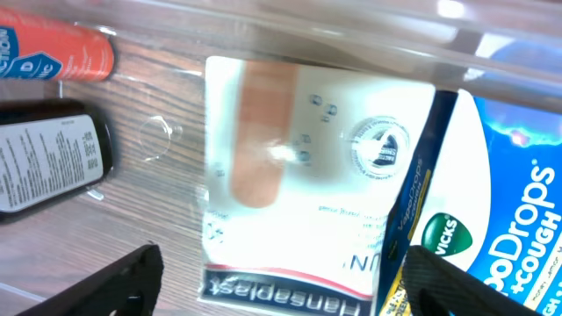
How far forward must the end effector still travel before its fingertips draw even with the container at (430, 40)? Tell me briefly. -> 7.2 cm forward.
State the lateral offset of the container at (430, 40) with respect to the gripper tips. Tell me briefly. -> For the container at (430, 40): 7.1 cm to the right.
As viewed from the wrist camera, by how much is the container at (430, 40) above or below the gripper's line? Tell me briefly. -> Jog 6.6 cm up.
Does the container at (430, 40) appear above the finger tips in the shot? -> Yes.
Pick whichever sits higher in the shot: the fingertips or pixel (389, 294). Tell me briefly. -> The fingertips are higher in the shot.
